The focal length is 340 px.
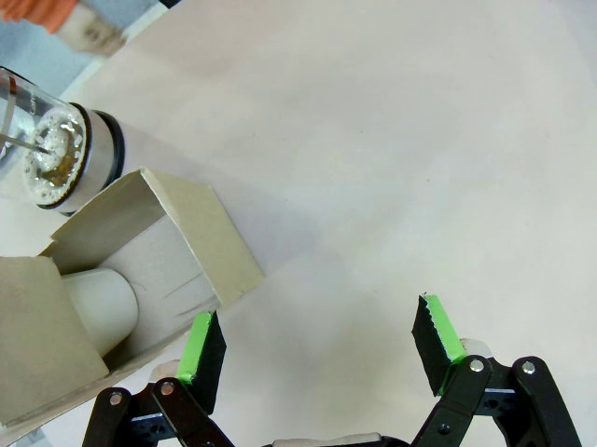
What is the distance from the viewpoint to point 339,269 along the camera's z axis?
0.23m

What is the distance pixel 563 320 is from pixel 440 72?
0.23 m

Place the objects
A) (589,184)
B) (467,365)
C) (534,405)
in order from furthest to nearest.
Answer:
(589,184) > (467,365) > (534,405)

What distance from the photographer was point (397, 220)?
0.23m

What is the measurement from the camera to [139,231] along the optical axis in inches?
9.90

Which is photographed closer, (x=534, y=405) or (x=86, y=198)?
(x=534, y=405)

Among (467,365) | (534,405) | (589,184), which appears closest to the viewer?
(534,405)

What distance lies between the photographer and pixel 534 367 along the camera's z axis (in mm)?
82

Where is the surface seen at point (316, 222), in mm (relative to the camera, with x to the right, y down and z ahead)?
(13, -4, 238)

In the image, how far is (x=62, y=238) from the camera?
176 millimetres

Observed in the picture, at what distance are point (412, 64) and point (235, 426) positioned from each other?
1.050 feet

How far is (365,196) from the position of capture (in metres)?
0.23

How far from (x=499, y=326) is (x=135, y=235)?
29.3cm

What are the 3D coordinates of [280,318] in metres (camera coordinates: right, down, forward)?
(-0.013, 0.064, 0.238)

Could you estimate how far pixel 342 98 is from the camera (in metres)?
0.24

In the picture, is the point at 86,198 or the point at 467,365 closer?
the point at 467,365

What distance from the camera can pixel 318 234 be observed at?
0.24m

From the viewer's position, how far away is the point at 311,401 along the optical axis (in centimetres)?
23.1

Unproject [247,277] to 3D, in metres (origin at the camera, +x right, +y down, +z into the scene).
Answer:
(-0.032, 0.031, 0.211)

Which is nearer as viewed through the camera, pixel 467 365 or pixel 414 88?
pixel 467 365

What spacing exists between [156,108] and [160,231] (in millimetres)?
107

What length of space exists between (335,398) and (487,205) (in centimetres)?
18.1

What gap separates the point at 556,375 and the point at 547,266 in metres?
0.10
